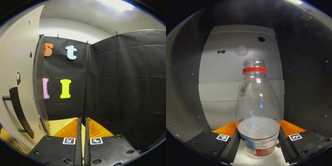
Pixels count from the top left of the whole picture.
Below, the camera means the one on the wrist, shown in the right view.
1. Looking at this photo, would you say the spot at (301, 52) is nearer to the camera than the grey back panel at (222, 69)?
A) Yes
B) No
A) Yes
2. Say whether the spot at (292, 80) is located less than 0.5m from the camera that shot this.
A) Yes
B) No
A) Yes
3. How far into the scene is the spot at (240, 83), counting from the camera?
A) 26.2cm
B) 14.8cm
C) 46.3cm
A) 26.2cm
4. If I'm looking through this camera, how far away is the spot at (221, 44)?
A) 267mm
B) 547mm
A) 267mm
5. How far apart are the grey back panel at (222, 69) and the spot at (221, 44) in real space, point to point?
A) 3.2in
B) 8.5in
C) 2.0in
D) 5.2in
D) 5.2in
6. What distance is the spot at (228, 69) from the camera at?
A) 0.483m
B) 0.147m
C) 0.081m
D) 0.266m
D) 0.266m
